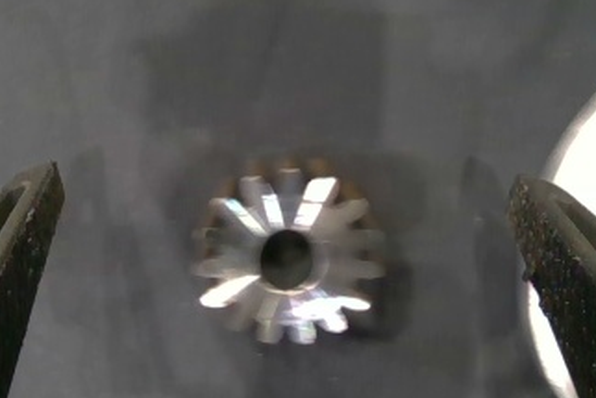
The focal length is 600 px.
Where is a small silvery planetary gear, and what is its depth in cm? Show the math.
Location: (274, 221)
Edge pixels: (205, 251), (375, 260)
Size in the image = sqrt((375 - 205)^2 + (260 - 251)^2) = 170 px
Physical size ≈ 4.2 cm
Distance from the camera = focal length * physical size / size in the image = 600 * 4.2 / 170 = 14.8 cm
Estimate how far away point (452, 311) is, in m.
0.17
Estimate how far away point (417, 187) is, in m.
0.16
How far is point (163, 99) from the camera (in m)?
0.15
